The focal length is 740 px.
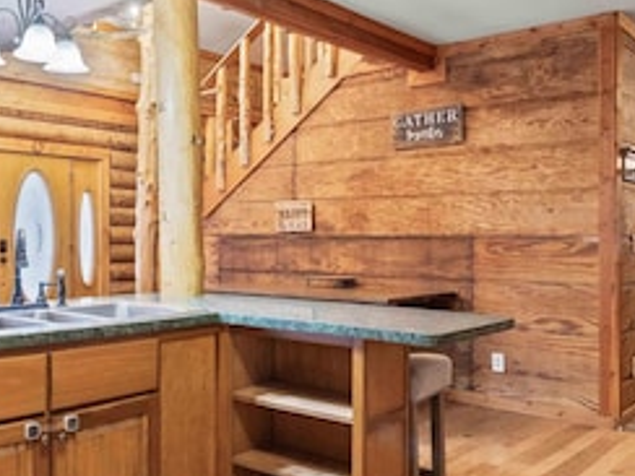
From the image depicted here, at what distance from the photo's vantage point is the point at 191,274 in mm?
3312

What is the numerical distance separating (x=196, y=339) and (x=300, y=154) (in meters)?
3.57

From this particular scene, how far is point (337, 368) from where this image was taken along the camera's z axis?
9.52 ft

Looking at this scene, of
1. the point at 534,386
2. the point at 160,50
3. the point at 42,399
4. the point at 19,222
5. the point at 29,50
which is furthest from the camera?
the point at 19,222

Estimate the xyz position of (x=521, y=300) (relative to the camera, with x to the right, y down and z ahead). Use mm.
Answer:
(1296, 410, 5097)

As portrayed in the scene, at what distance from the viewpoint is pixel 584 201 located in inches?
190

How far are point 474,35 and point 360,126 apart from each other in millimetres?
1060

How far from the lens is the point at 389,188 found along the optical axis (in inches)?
220

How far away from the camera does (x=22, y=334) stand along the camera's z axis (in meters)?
2.04

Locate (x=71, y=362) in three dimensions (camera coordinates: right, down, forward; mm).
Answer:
(-759, 383, 2171)

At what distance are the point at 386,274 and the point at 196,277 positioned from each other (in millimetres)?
2490

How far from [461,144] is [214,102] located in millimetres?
2640

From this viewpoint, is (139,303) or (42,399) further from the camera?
(139,303)

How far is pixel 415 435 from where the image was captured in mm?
2721

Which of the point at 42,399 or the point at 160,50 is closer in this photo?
the point at 42,399

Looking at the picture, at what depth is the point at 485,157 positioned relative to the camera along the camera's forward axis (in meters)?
5.21

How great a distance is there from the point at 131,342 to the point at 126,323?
0.25 feet

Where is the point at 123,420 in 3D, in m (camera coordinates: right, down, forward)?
(-0.64, 0.60, 2.34)

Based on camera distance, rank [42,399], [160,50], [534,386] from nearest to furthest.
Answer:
[42,399]
[160,50]
[534,386]

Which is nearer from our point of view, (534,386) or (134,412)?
(134,412)

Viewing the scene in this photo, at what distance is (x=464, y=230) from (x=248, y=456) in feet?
9.50

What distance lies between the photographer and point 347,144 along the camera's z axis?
582 cm

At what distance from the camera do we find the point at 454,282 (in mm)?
5309
